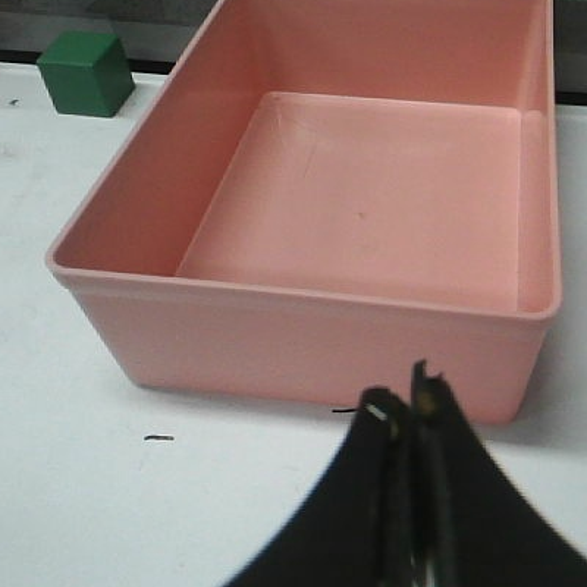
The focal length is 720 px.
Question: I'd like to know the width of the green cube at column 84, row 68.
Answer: 6.4cm.

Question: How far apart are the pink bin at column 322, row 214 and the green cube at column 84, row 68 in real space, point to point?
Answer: 22.9cm.

